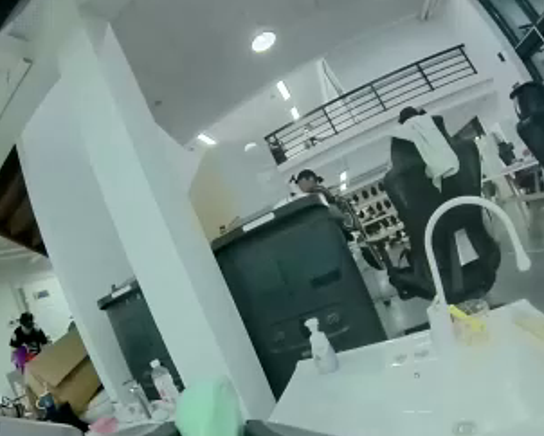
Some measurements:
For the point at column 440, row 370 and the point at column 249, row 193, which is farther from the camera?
The point at column 249, row 193
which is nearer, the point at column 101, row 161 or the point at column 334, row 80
The point at column 101, row 161
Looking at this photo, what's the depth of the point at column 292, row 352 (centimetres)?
Approximately 102.7 centimeters
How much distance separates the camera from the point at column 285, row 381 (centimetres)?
Approximately 102.3 centimeters
